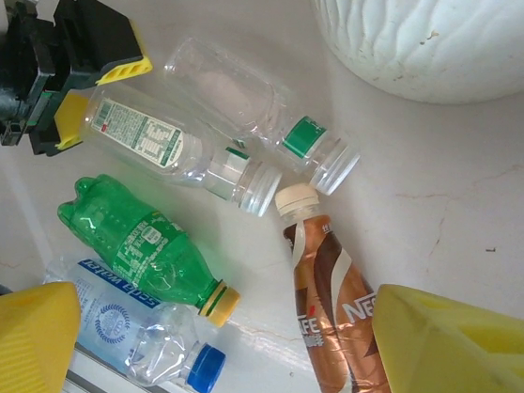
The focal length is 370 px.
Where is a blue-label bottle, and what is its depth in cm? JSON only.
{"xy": [115, 316], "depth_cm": 27.9}
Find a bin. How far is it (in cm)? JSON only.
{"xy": [411, 10], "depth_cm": 15.9}
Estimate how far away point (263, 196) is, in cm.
28.1
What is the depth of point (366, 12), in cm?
18.7
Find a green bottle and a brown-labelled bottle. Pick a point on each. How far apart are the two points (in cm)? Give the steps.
Green bottle: pixel (144, 245), depth ≈ 27.4 cm
Brown-labelled bottle: pixel (331, 311), depth ≈ 24.2 cm
Gap in the image plane ≈ 13.6 cm
Depth gap = 27.4 - 24.2 = 3.2 cm
Total distance = √(gap in the image plane² + depth gap²) = √(13.6² + 3.2²) = 14.0 cm
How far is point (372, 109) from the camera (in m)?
0.29
